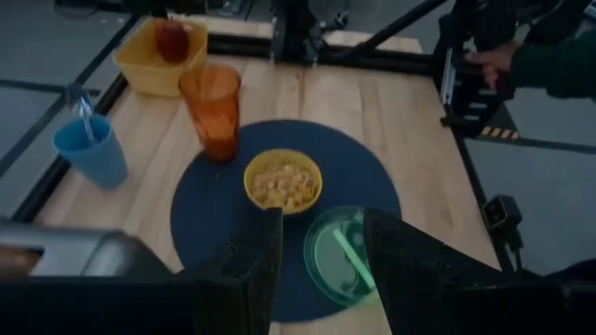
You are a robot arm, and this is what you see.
How far do I shift left or right to line up with the blue cup near (93, 153)? (Unit: mm) Return JSON. Count right as positive.
=> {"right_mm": -307}
Depth reading at the blue cup near (93, 153)? (Unit: mm) Return JSON.
=> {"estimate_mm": 428}
